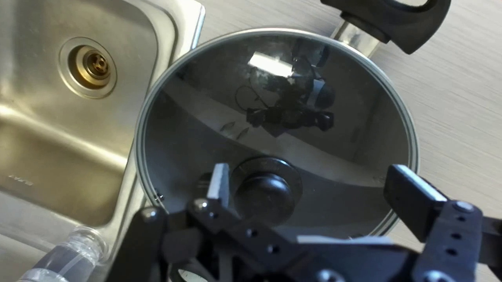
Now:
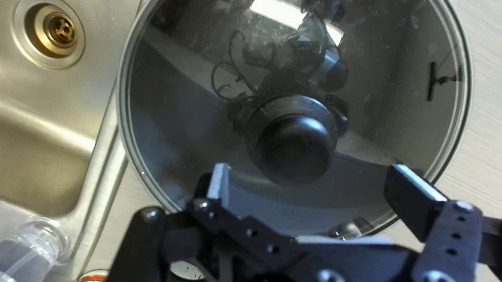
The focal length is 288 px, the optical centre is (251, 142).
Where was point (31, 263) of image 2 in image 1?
[78, 264]
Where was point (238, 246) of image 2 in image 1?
on the gripper
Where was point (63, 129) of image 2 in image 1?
[101, 149]
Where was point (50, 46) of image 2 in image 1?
[89, 78]
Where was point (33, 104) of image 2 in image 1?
[76, 128]
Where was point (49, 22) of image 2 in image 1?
[88, 58]
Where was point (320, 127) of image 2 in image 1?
[282, 184]
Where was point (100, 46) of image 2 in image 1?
[129, 78]
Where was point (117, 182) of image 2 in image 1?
[143, 200]
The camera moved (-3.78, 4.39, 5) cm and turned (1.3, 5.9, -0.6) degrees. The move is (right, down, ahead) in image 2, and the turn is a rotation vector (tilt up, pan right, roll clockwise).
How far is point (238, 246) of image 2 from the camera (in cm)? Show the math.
Same point in image 1: it moves with the camera, so can't triangulate
Depth by eye ~ 8.8 cm
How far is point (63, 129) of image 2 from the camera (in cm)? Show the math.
Same point in image 1: (101, 149)
Lens distortion: small
Corrected for the turn = (101, 149) rotated by (-1.3, -5.9, 0.6) degrees = (61, 154)
Disparity in y = 154 - 129 = 25 px
Pixels from centre = 154 - 142 = 12 px
Depth = (focal length * move down - pixels from centre * move ahead) / disparity = (288 * 4.39 - 12 * 5) / 25 = (1264.32 - 60) / 25 = 1204.32 / 25 = 48.2 cm
